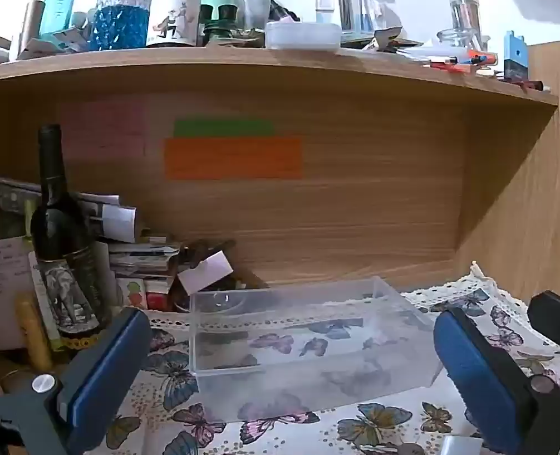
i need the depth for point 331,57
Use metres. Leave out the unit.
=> 0.272
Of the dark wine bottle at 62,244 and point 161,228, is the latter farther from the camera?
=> yes
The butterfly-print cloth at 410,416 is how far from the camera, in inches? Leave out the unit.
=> 11.5
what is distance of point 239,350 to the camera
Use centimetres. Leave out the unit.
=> 41.8
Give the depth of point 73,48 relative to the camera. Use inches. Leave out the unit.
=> 10.3
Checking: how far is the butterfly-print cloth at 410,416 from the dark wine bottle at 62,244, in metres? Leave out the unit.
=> 0.392
